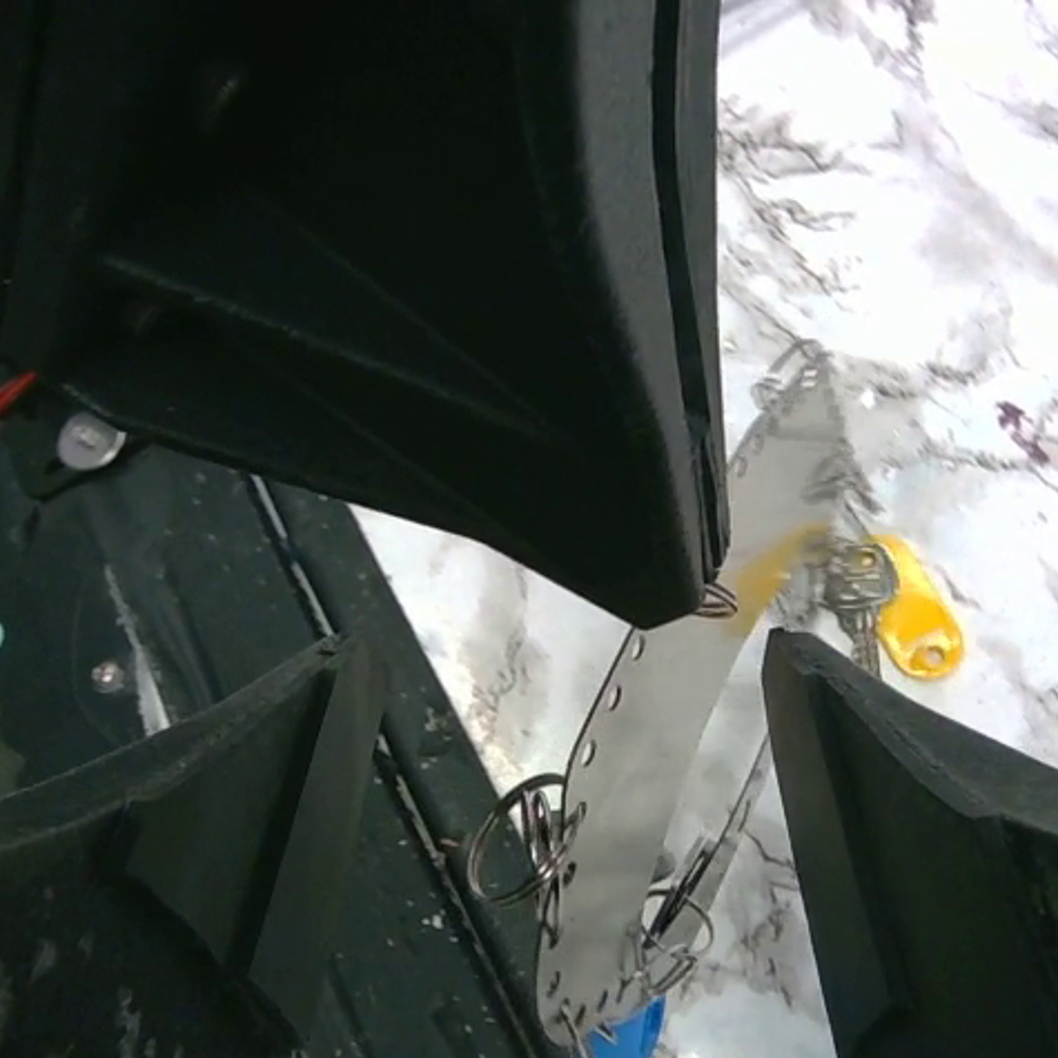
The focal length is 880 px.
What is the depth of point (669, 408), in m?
0.087
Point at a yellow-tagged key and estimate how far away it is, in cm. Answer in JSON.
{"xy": [918, 633], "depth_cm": 27.0}
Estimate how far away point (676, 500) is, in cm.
9.7
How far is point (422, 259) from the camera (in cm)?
7.7
